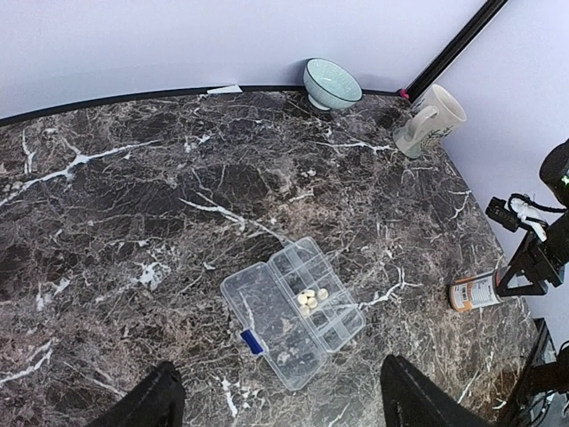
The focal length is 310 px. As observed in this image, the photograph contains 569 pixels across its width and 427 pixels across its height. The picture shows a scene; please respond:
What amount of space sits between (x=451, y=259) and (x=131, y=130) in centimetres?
54.8

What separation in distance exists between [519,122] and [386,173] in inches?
16.39

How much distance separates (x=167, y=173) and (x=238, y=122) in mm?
140

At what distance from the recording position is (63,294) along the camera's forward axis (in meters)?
0.235

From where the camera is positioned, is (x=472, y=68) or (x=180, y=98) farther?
(x=472, y=68)

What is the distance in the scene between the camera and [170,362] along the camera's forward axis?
0.250 m

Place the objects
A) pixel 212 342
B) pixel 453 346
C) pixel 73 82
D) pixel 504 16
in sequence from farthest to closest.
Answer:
pixel 504 16 → pixel 453 346 → pixel 73 82 → pixel 212 342

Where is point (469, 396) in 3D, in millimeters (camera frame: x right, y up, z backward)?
(307, -288, -358)

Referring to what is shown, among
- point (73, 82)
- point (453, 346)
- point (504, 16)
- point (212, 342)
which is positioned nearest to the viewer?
point (212, 342)

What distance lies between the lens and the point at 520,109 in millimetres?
536

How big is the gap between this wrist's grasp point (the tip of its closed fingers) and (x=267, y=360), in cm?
21.6

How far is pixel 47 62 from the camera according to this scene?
0.893 feet

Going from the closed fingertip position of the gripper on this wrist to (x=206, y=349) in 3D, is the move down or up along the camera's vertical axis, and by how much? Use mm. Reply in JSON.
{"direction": "down", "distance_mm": 75}

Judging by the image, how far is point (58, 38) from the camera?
255 mm

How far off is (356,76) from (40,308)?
2.244 ft

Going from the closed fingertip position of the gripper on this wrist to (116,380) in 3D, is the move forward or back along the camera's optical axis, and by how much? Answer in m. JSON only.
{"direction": "forward", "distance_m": 0.129}

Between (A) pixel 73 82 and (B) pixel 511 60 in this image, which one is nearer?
(A) pixel 73 82

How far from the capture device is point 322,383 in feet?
0.970

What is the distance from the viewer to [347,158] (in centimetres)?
48.5

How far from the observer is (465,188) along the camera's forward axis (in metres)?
0.630

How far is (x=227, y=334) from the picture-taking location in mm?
285

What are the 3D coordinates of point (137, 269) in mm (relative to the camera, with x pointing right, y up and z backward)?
(-138, -54, -278)

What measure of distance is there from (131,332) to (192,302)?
68 millimetres

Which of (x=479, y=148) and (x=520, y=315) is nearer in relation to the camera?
(x=520, y=315)

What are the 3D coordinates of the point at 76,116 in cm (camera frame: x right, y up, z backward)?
(-26.0, 12.7, -32.3)

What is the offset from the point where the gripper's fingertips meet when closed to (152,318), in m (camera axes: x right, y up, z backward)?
(-0.121, -0.045, -0.170)

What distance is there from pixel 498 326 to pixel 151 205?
0.632m
